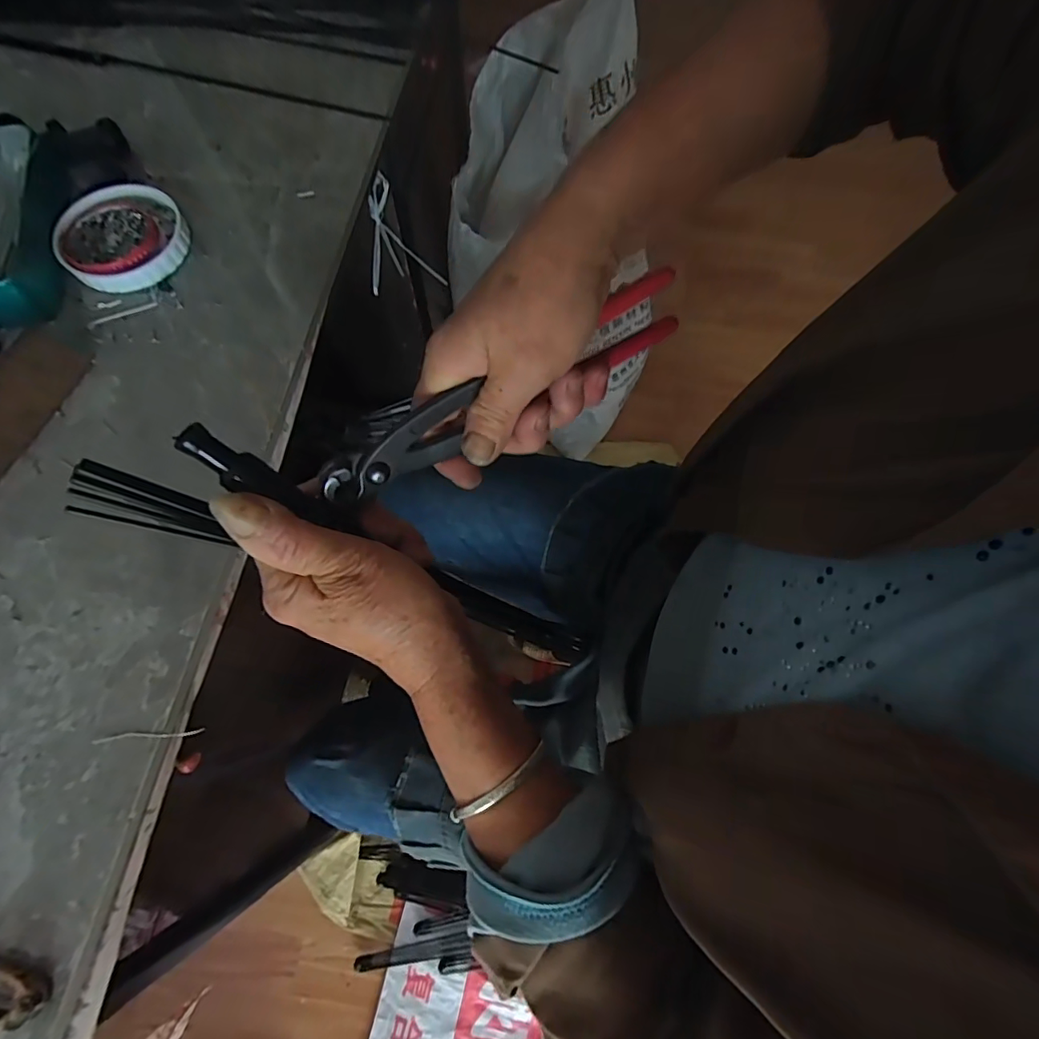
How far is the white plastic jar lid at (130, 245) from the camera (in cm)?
38.9
